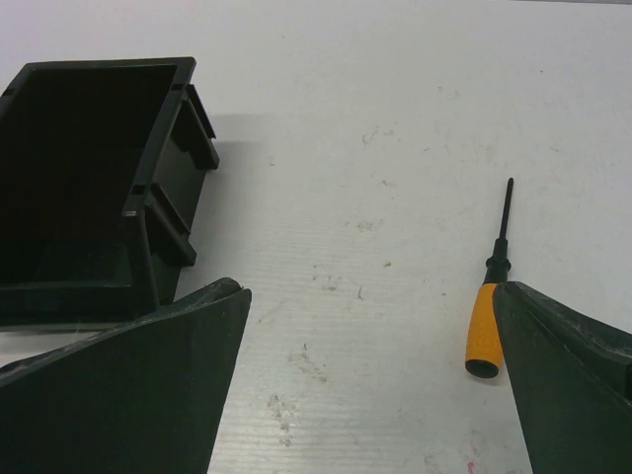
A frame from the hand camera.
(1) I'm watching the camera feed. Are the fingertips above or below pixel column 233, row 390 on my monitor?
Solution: above
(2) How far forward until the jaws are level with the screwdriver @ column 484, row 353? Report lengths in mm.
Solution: 20
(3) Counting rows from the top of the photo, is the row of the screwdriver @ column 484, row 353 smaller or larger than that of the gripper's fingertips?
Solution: larger
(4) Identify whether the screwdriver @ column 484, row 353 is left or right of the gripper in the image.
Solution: right
